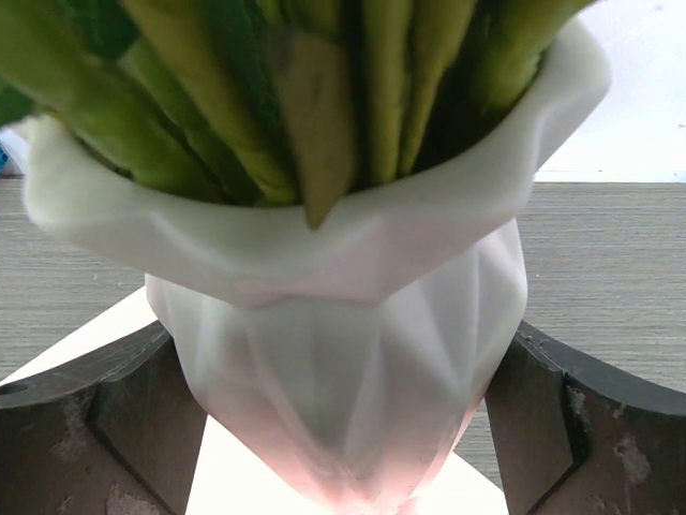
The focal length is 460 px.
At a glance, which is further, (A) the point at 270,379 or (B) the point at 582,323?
(B) the point at 582,323

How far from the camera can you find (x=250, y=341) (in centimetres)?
7.7

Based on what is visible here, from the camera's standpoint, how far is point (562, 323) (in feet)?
0.976

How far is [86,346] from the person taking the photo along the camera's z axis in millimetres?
306

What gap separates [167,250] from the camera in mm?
63

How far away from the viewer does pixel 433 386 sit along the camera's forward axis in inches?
3.30

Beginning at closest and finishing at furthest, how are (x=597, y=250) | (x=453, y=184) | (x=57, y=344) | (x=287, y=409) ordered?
(x=453, y=184) < (x=287, y=409) < (x=57, y=344) < (x=597, y=250)

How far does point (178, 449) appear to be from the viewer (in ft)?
0.370

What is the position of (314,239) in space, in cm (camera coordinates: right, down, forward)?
(-0.4, -0.2, 6.2)

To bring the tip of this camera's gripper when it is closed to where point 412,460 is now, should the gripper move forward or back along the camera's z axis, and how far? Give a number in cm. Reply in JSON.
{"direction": "back", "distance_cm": 5.1}

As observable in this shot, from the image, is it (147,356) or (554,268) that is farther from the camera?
(554,268)

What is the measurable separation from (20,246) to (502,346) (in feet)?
1.291

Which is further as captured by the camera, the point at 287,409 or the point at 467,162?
the point at 287,409

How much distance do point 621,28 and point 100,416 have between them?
1.263 feet

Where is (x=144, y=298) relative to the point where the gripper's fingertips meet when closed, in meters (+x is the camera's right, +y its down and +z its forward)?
(-0.140, 0.011, 0.177)

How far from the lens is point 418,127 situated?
0.061 metres

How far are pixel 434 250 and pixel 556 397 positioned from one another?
4.5 centimetres

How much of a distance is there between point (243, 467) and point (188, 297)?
201 mm

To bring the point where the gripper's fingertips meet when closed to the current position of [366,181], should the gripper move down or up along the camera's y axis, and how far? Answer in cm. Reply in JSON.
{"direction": "up", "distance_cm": 2.8}

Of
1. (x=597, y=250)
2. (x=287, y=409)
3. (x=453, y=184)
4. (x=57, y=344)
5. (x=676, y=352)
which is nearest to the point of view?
(x=453, y=184)

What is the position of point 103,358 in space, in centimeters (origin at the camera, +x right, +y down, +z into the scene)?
(-4.9, 2.1, 9.5)

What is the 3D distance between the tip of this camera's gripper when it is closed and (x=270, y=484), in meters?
0.146

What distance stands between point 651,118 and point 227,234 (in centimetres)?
42.2

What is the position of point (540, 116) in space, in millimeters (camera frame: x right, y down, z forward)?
(26, -19, 61)

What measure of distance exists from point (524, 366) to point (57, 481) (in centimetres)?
9.1

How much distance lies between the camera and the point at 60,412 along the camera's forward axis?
0.068 m

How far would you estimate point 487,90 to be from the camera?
0.061 metres
